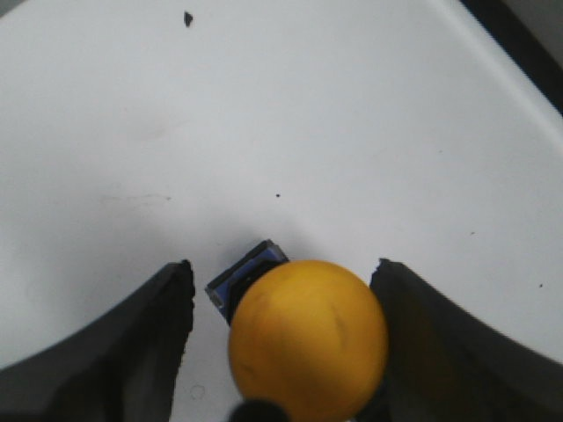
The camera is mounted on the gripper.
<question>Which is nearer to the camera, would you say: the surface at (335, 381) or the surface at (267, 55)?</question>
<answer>The surface at (335, 381)</answer>
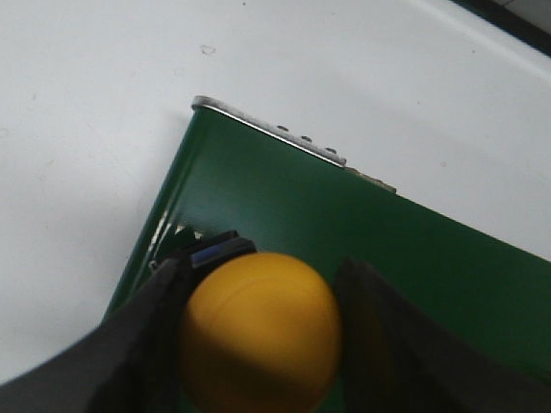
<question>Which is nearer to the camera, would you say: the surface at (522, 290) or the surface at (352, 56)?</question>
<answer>The surface at (522, 290)</answer>
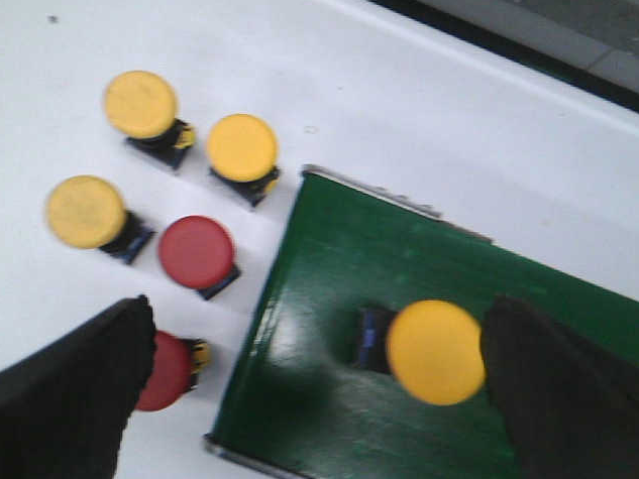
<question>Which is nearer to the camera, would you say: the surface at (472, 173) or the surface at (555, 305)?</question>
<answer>The surface at (555, 305)</answer>
